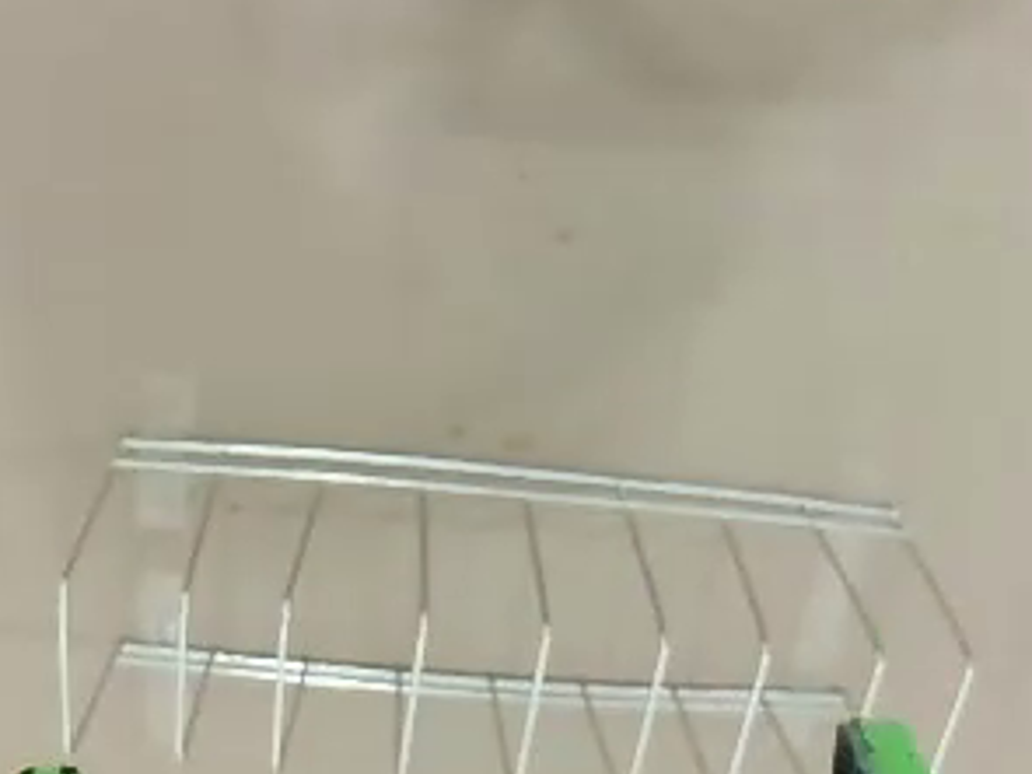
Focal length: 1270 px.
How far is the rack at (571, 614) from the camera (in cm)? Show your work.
Physical size: about 37.9 cm
Edges: (61, 594), (972, 661)
Size in pixels = sqrt((972 - 61)^2 + (661 - 594)^2) = 913 px
Depth = focal length * physical size / size in pixels = 1270 * 37.9 / 913 = 52.7 cm
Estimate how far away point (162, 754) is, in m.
0.514
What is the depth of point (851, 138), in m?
0.427
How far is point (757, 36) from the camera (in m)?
0.411
